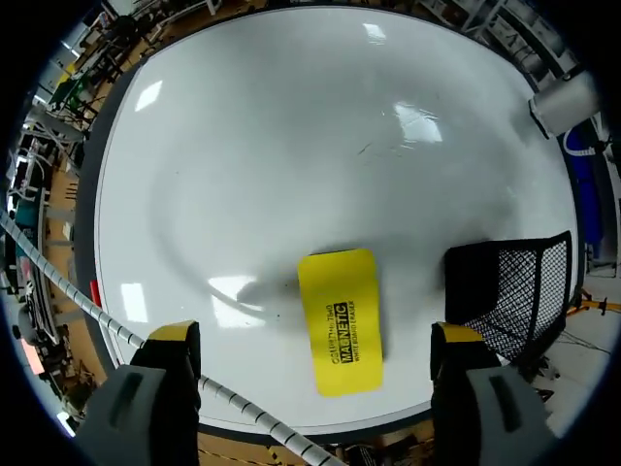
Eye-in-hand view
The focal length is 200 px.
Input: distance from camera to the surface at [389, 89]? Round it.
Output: about 16 cm
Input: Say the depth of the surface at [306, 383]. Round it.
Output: about 15 cm
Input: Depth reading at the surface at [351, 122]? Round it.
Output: about 16 cm
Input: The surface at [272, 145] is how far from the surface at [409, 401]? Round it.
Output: about 28 cm
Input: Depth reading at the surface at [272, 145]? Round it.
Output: about 16 cm
